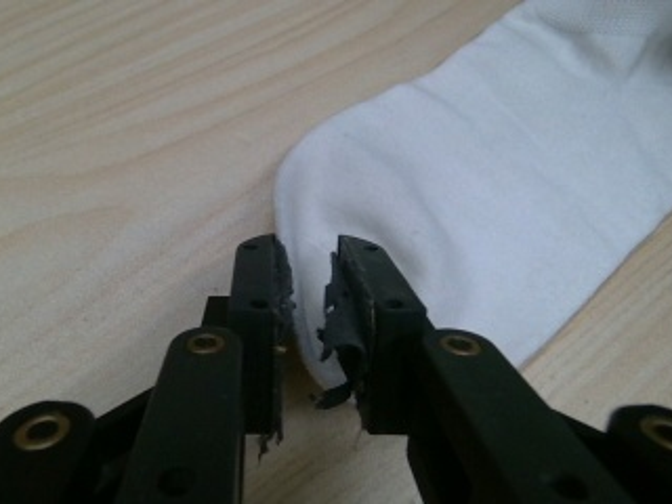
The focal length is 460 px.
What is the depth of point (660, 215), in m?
0.136
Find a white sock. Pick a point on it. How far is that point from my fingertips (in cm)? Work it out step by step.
Where the fingertips would meet: pixel (307, 282), depth ≈ 11.4 cm
White sock: pixel (515, 164), depth ≈ 12.9 cm
Ahead = object depth − fingertip depth = 12.9 − 11.4 = 1.5 cm
Right of the fingertips ≈ 6.1 cm
Down from the fingertips ≈ -3.2 cm
Distance = √(ahead² + right² + down²) = √(1.5² + 6.1² + (-3.2)²) = 7.0 cm
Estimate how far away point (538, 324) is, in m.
0.110
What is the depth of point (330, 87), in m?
0.148
